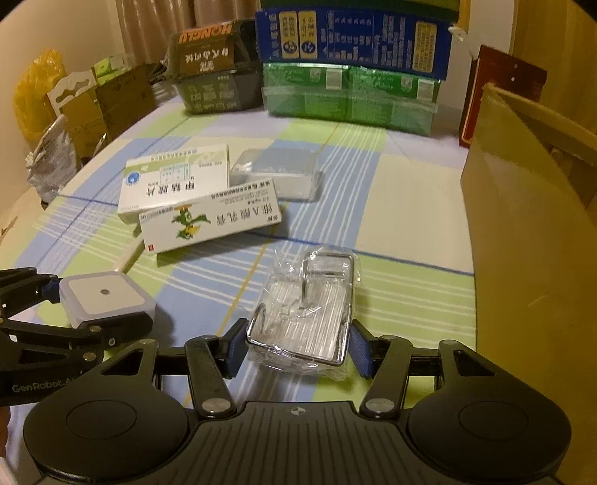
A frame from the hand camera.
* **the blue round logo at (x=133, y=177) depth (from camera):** 25 centimetres.
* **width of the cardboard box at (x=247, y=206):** 4 centimetres.
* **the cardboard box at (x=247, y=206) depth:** 23 centimetres.
